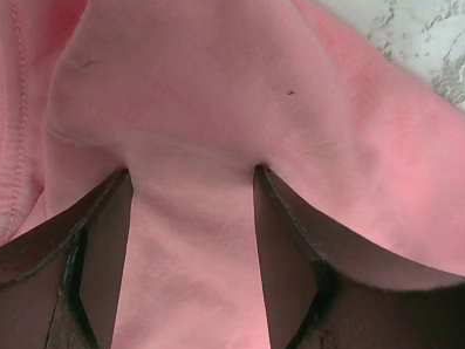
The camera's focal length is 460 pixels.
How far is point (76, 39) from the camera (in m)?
0.12
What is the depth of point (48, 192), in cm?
13.9
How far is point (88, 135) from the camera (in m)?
0.13
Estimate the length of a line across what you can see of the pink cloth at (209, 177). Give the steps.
Physical span: about 12.4 cm
Edge pixels: (119, 307), (326, 12)
Span in the image = sqrt((326 - 119)^2 + (307 - 12)^2) = 360 px
